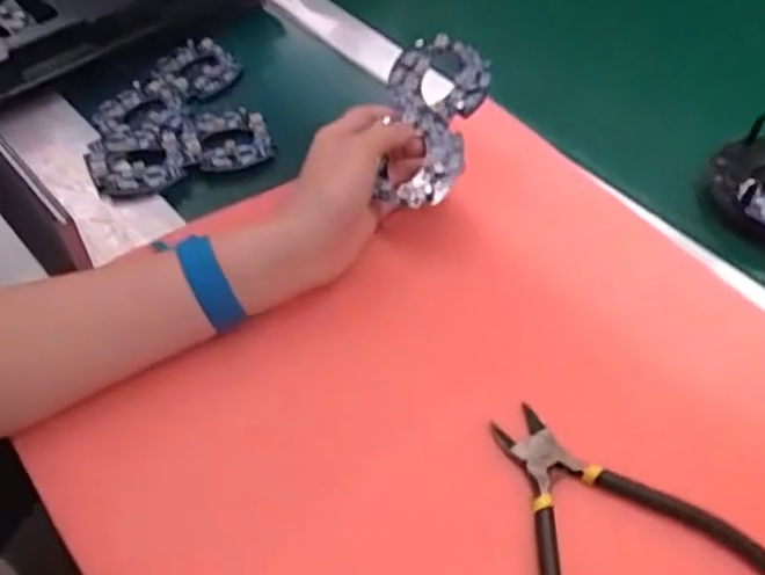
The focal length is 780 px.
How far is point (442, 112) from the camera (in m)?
0.485
